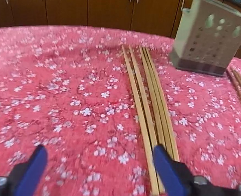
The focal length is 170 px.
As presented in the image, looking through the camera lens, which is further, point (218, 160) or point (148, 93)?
point (148, 93)

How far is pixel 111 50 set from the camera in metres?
0.314

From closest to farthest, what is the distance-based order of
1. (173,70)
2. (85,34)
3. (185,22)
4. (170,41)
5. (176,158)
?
(176,158) < (185,22) < (173,70) < (85,34) < (170,41)

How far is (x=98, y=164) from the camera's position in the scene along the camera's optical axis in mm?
160

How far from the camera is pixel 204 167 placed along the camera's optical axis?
17.1 centimetres

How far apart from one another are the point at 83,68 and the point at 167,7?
1.296 meters

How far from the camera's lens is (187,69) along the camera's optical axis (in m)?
0.307

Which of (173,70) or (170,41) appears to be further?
(170,41)

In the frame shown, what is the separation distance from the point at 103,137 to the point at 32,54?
21.4 centimetres

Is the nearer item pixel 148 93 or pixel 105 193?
pixel 105 193

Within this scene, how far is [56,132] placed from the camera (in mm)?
178

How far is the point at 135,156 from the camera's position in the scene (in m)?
0.174

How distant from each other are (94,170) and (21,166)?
90 millimetres

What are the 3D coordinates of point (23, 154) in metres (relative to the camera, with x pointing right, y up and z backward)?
(-0.104, -0.060, -0.151)

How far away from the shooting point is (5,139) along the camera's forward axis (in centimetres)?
15.7

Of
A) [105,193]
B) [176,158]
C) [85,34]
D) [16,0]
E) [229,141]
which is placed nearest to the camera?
[105,193]

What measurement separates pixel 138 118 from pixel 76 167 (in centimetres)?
9.7

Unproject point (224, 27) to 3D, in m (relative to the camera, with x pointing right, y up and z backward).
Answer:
(0.187, 0.123, -0.236)

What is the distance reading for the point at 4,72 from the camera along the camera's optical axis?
0.767 feet

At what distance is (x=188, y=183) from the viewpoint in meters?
0.074

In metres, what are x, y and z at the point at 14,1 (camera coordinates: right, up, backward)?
(-0.939, 0.922, -1.134)

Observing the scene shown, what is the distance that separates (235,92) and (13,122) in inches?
15.37

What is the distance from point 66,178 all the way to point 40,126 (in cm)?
7.1
